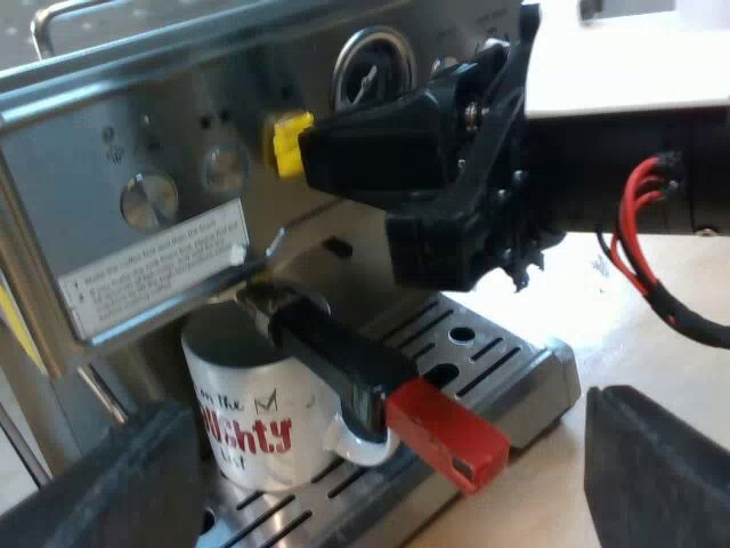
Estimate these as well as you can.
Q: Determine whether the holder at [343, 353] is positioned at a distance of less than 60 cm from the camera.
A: yes
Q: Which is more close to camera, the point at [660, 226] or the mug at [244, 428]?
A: the point at [660, 226]
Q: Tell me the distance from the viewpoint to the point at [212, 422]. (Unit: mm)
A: roughly 378 mm
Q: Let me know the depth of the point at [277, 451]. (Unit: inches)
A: roughly 14.9 in
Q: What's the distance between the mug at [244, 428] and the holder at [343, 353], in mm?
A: roughly 117 mm
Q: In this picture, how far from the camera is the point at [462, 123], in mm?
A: roughly 234 mm
